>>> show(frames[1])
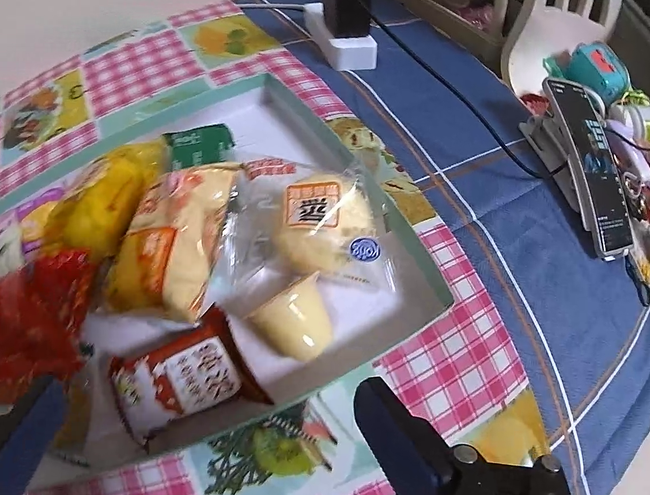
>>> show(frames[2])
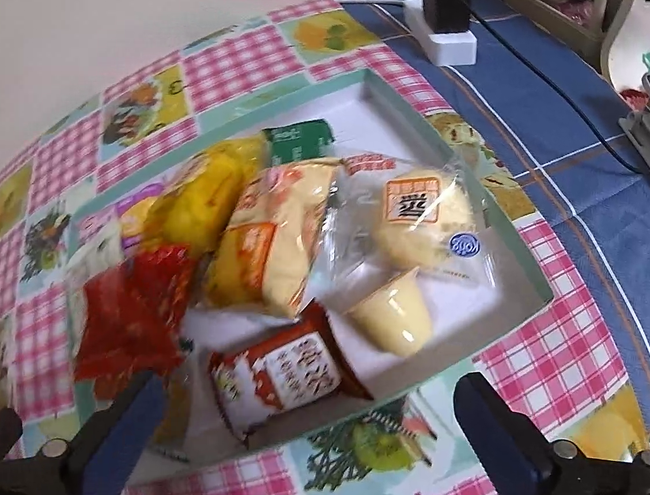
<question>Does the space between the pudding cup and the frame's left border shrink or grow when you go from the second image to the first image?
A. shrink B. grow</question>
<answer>A</answer>
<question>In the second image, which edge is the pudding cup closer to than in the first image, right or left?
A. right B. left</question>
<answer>A</answer>
